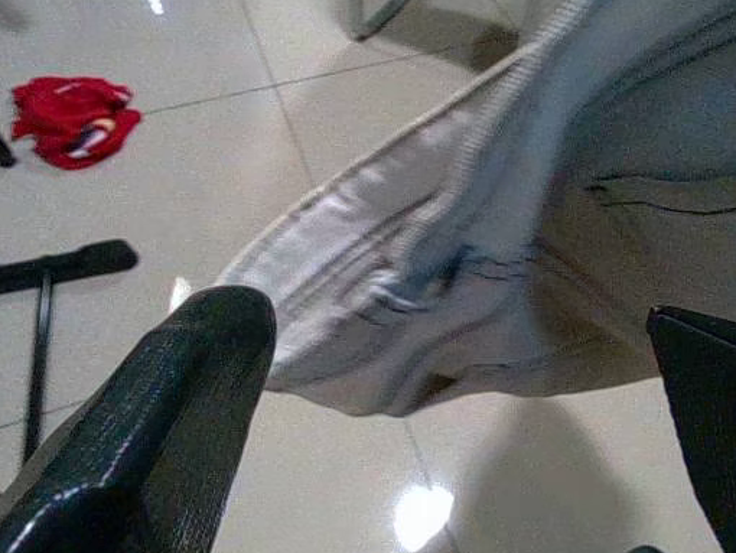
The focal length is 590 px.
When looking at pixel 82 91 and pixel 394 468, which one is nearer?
pixel 394 468

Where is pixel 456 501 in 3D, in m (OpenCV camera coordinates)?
(0.118, 0.297, 0.770)

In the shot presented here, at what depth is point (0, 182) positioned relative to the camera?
41.47 inches

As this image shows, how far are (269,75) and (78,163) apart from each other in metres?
0.396

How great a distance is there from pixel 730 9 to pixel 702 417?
0.225 feet

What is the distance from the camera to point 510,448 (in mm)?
803

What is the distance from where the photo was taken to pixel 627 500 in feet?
2.520

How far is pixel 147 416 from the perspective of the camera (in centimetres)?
6.5

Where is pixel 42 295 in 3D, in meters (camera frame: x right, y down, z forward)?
(-0.486, 0.027, 0.908)

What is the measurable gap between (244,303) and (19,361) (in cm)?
92.9

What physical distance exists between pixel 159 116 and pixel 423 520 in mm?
866

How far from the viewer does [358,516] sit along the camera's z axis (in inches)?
30.09

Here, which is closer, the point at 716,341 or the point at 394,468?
the point at 716,341

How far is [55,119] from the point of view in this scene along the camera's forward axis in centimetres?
105.2

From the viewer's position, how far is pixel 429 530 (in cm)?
75.3

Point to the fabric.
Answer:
[563, 205]

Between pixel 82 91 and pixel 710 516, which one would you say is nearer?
pixel 710 516

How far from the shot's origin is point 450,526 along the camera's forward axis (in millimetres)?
756
